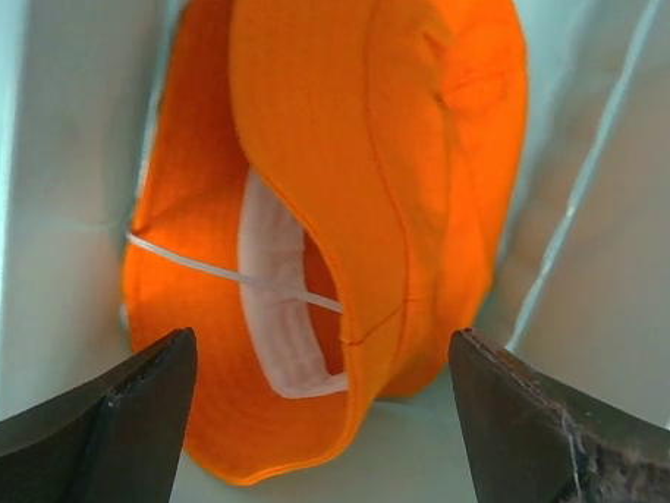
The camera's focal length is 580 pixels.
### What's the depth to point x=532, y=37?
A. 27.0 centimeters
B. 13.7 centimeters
A. 27.0 centimeters

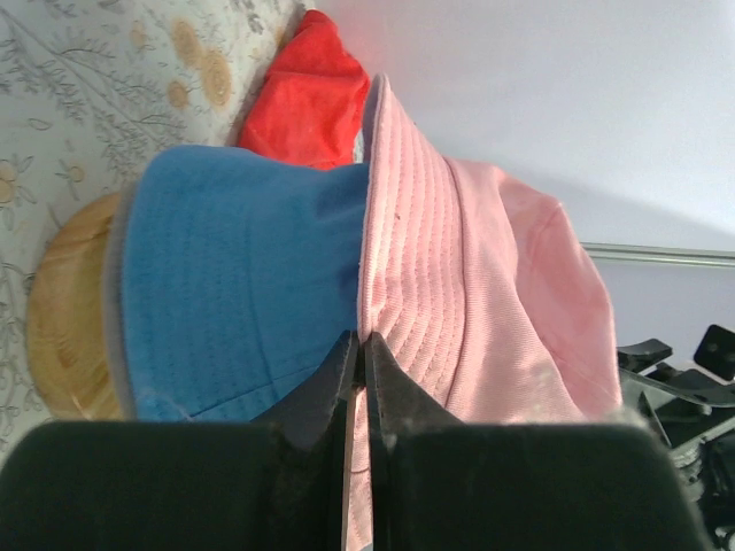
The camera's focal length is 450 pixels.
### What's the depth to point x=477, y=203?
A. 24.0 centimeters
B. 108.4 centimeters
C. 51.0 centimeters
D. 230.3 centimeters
A. 24.0 centimeters

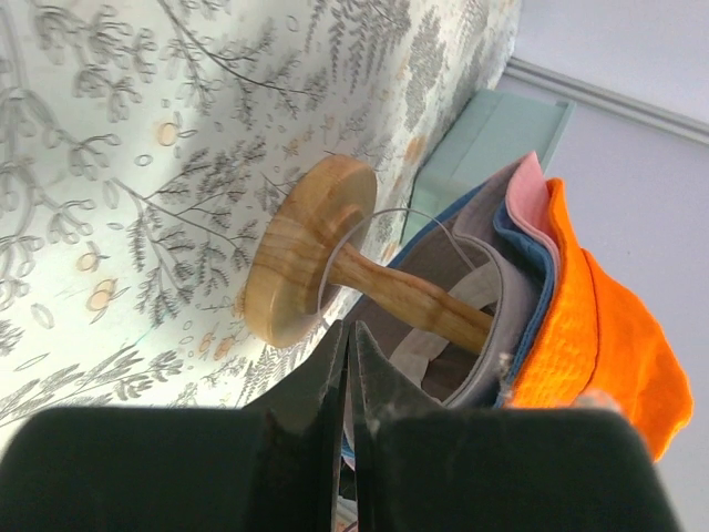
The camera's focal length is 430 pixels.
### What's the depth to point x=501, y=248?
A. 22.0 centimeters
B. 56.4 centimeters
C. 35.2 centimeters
A. 22.0 centimeters

